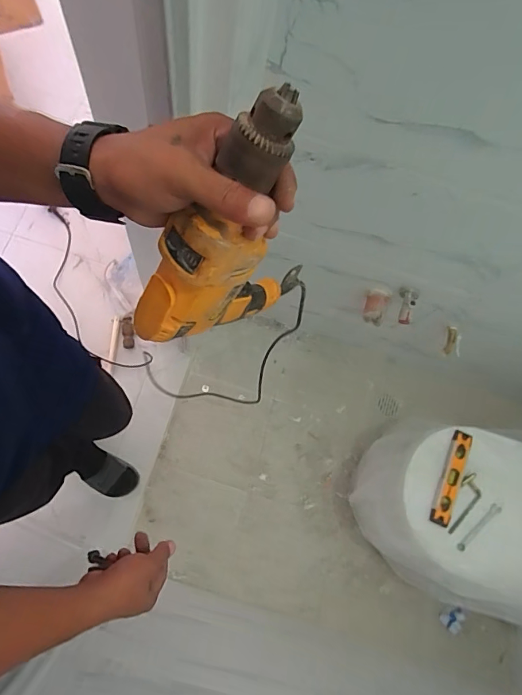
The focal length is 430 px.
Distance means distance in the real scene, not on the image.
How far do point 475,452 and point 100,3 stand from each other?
3.599ft

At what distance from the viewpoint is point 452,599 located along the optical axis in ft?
3.586

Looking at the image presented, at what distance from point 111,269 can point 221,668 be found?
1132 mm

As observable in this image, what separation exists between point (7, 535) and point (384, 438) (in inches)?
41.29

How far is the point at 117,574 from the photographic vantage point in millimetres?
500

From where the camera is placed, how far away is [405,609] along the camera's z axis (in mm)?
1303

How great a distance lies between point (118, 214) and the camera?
315 mm

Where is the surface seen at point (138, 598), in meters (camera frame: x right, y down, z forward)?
(-0.144, 0.292, 0.503)

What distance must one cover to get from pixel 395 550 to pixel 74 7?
1186 millimetres

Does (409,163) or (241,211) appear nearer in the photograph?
(241,211)

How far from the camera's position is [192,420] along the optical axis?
4.490ft

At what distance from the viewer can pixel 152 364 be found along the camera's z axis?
1389mm

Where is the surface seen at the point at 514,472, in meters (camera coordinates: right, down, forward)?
(0.587, 0.289, 1.041)

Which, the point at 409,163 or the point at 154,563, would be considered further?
the point at 409,163

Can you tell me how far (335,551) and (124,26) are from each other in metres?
1.325

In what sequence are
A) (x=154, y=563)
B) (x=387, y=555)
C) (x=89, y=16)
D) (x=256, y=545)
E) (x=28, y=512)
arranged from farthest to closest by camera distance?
(x=256, y=545) > (x=387, y=555) > (x=28, y=512) > (x=154, y=563) > (x=89, y=16)

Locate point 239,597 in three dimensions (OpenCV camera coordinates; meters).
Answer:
(-0.064, 0.698, 1.221)

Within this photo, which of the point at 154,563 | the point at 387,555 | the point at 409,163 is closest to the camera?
the point at 154,563

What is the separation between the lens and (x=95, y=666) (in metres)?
0.689

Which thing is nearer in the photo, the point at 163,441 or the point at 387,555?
the point at 387,555

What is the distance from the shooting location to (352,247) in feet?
3.071

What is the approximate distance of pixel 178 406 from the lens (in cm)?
136.7

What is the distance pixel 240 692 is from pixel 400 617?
707mm
